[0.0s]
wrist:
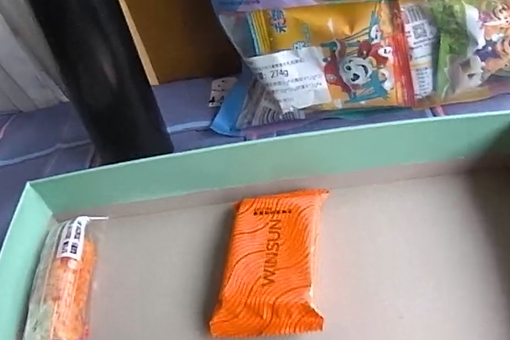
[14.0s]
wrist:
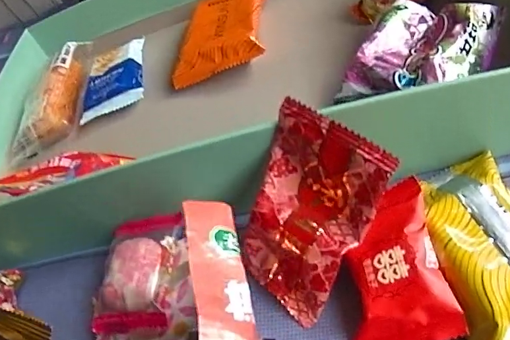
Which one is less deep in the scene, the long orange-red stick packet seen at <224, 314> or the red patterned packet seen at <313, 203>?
long orange-red stick packet
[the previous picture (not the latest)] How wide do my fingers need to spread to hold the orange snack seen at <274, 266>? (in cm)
5.7
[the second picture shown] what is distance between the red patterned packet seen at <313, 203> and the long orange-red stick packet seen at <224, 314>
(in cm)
8.6
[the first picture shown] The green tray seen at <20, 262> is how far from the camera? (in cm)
34.2
